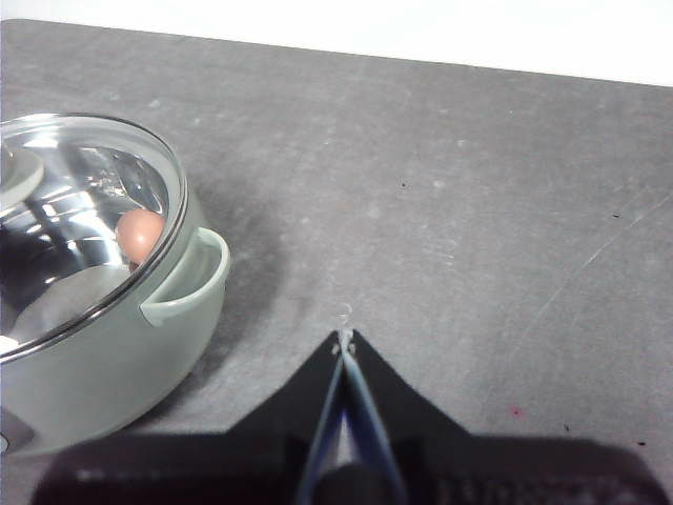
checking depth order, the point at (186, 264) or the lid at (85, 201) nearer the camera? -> The point at (186, 264).
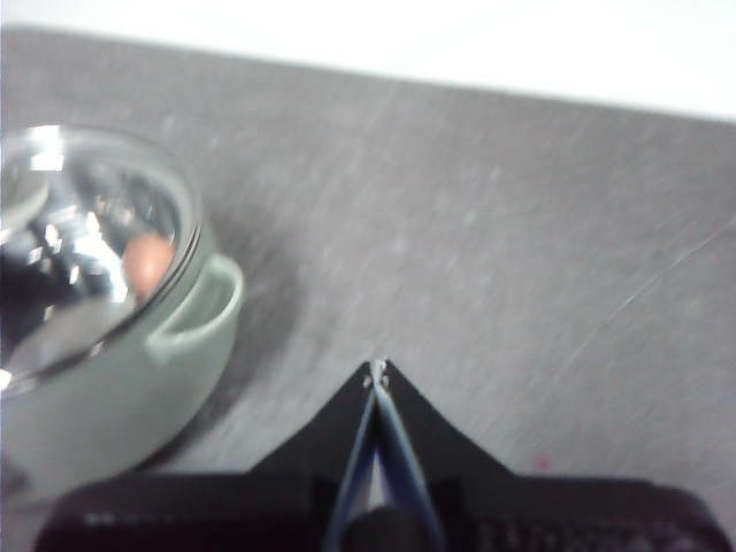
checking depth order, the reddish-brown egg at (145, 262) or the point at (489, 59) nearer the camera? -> The reddish-brown egg at (145, 262).
